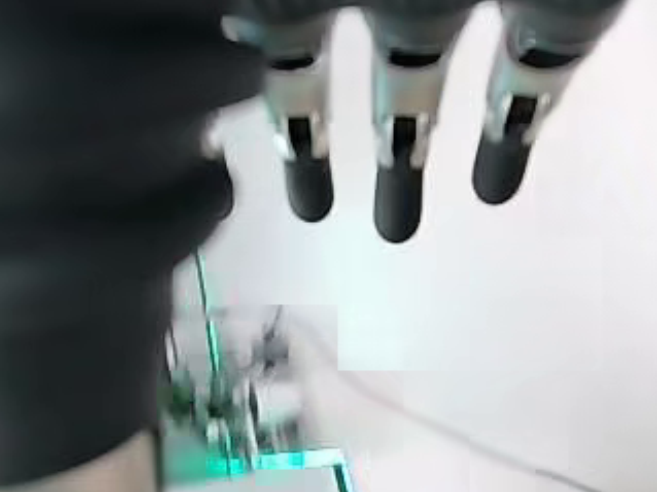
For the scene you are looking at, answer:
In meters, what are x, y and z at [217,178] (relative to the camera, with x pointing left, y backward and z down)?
(0.012, -0.074, -0.007)

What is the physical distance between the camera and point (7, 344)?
2.43 inches

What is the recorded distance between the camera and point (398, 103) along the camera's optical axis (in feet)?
0.50

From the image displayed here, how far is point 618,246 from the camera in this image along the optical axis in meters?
1.12

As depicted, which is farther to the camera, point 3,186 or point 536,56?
point 536,56

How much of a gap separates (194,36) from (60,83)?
0.55 inches

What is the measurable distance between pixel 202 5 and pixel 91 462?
5.0 cm

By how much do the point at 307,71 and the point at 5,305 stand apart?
0.09 meters

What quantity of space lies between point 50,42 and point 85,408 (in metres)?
0.04

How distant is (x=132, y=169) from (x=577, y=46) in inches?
3.54

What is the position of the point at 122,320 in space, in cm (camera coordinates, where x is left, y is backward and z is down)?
(2.2, -6.7, 0.8)

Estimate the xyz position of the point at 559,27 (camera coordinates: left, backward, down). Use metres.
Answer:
(-0.035, -0.109, -0.032)

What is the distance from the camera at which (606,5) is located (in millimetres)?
101

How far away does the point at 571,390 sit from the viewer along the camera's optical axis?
3.997ft

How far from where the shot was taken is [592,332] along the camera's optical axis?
1174 mm

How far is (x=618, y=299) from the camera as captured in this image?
43.95 inches

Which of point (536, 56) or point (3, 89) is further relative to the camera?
point (536, 56)

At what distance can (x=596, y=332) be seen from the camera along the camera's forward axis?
3.814 feet

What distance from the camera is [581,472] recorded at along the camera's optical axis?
1189 mm
